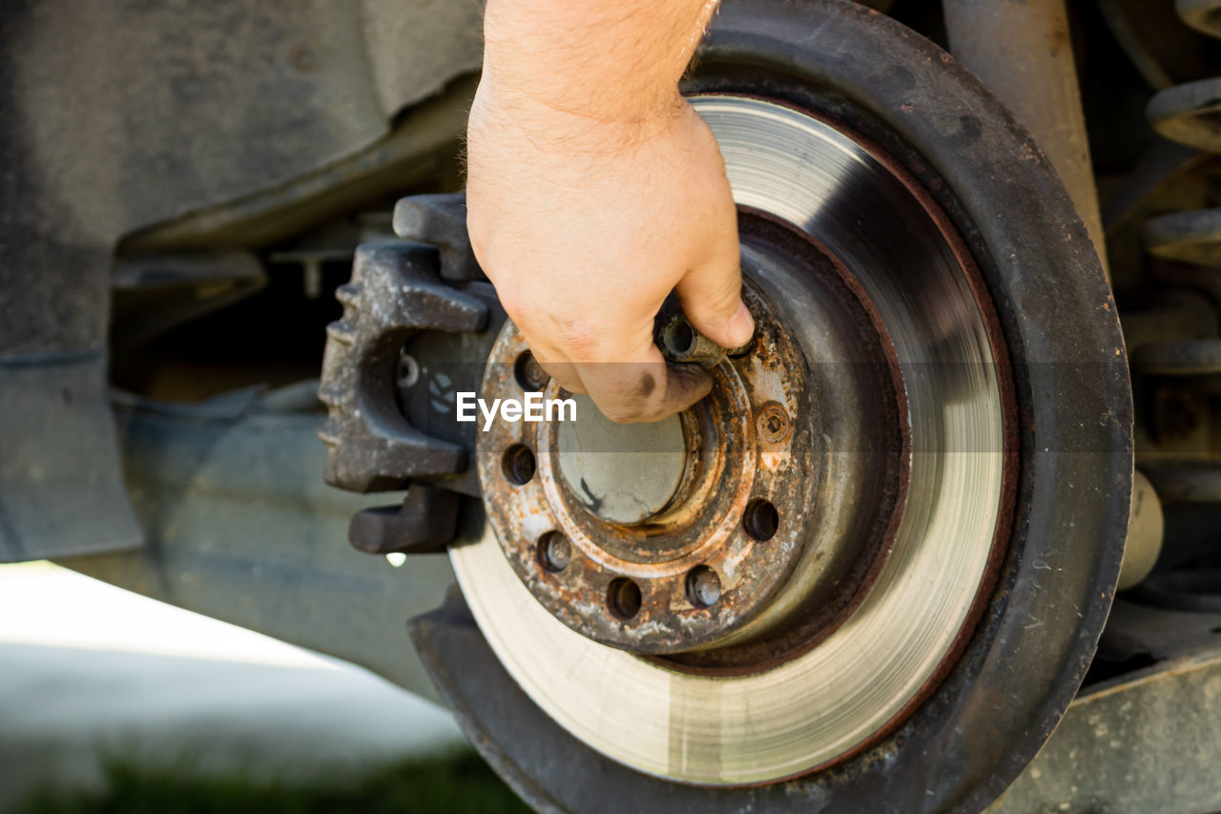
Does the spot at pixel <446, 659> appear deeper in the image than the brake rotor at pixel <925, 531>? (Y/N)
Y
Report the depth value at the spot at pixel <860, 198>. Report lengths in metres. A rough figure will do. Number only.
0.73
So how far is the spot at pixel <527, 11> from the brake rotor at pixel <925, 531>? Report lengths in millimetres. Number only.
265
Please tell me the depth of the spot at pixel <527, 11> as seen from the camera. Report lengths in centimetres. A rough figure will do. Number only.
60
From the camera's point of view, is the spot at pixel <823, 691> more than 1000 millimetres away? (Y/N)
N
